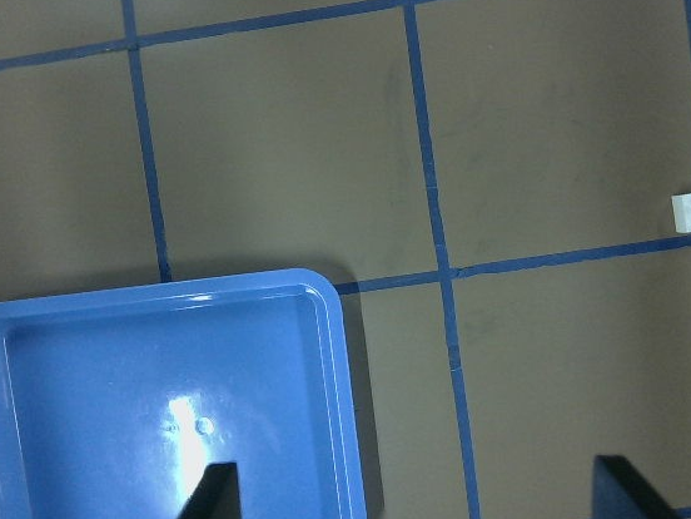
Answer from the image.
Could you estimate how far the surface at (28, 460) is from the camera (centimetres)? It's 54.1 cm away.
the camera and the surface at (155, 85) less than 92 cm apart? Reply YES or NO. YES
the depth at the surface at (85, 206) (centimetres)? The surface at (85, 206) sits about 52.8 cm away.
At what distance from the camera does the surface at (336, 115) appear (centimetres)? 50.8 cm from the camera.
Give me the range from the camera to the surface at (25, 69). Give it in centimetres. Close to 52.6 cm.
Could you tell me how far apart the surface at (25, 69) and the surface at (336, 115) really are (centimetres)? Around 27.9 cm.
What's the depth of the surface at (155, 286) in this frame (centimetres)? It's roughly 49.4 cm from the lens.
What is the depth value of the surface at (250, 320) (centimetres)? The camera is 52.0 cm from the surface at (250, 320).
